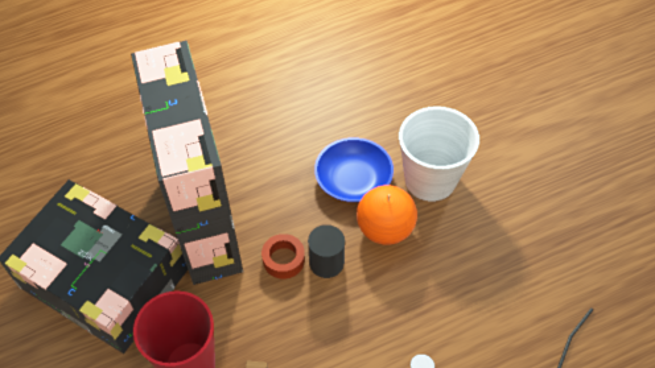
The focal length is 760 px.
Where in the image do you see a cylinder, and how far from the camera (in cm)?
[326, 251], 83.1 cm

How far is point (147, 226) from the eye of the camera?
0.825 meters

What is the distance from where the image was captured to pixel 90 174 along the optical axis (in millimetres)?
955

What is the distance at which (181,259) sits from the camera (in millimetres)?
846

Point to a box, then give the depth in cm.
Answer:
(186, 161), 69.9 cm

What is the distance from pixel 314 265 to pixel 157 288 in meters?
0.179

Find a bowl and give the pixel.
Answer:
(353, 168)

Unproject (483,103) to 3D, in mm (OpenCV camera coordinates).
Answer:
(201, -104, 1015)

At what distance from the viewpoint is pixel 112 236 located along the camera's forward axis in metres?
0.817

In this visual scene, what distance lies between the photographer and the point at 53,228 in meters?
0.823

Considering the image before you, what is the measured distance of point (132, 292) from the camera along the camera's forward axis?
0.779m

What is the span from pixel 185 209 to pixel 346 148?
0.939ft

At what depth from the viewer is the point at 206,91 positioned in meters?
1.032

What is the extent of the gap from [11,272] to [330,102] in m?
0.462

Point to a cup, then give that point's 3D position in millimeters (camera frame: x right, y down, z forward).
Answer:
[177, 338], at (-163, 168, 805)

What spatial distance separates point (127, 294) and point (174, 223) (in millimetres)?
99

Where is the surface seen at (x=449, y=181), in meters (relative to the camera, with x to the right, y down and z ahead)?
(0.138, -0.002, 0.886)

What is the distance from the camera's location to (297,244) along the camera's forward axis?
2.865 feet
